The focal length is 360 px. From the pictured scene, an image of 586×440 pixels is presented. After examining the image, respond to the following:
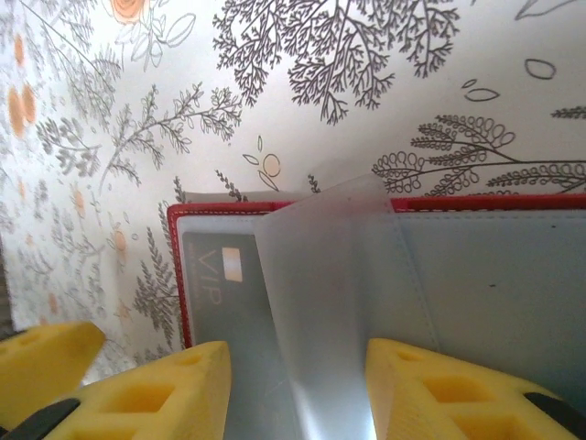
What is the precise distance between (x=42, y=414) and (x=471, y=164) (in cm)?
9.3

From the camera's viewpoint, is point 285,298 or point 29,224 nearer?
point 285,298

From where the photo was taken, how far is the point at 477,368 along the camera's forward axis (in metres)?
0.072

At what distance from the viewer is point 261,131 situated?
11.4cm

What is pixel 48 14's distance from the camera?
214mm

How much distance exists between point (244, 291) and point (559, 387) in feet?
0.271

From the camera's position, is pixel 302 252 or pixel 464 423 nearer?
pixel 464 423

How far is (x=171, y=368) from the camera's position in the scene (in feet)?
0.245

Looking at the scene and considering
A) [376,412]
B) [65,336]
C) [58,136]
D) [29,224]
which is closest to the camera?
[376,412]

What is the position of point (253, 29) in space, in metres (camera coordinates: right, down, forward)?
(-0.013, -0.059, 0.110)

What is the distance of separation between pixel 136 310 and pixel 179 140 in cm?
10.5

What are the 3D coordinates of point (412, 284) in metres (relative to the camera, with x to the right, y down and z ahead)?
(0.027, 0.015, 0.084)

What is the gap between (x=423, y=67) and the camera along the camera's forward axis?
0.079 m

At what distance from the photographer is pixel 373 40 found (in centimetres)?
8.5

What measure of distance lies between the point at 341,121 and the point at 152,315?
14.6 centimetres

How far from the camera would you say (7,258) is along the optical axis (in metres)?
0.402

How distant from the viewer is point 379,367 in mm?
83
